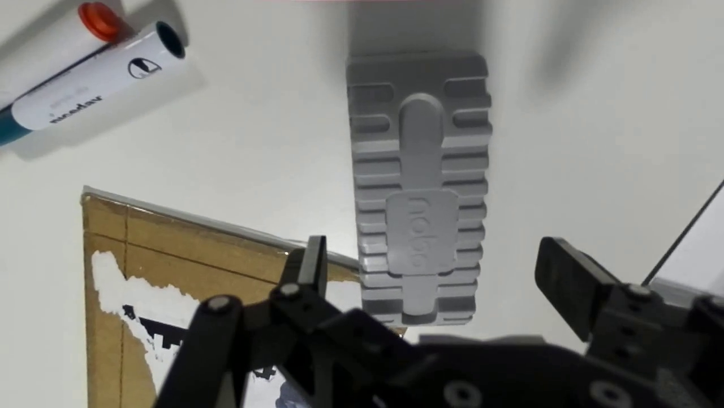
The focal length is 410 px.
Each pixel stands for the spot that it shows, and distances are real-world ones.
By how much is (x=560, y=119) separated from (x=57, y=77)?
0.233m

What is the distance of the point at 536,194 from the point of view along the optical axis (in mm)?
215

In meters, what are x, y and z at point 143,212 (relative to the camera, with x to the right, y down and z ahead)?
(-0.122, 0.004, 0.229)

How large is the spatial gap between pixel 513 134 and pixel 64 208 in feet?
0.808

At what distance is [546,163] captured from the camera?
0.208 meters

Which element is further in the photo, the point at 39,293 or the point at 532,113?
the point at 39,293

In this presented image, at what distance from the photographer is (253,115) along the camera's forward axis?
0.203m

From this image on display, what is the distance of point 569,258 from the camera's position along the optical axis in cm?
14.2

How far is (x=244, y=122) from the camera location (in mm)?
205

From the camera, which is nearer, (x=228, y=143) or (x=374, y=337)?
(x=374, y=337)

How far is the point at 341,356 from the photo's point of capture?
0.090 m

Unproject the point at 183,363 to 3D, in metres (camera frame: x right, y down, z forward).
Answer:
(-0.038, 0.034, 0.088)

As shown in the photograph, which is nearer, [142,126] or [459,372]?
[459,372]

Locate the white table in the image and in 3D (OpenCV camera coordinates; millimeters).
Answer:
(255, 141), at (-55, -32, 209)

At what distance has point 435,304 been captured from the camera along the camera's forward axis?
18.2 cm

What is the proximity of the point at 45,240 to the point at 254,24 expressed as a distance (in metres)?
0.181

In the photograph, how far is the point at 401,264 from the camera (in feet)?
0.570

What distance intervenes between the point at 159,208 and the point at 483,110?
0.180 metres
